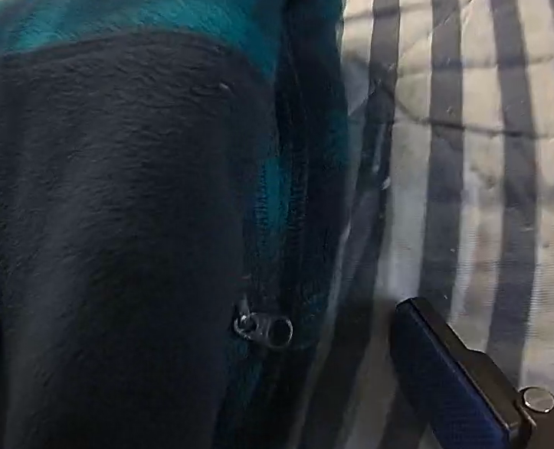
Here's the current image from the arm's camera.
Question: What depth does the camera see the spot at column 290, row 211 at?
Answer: 126 millimetres.

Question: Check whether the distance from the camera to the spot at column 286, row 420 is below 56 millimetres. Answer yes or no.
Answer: No.

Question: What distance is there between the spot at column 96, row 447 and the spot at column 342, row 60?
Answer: 135 millimetres.

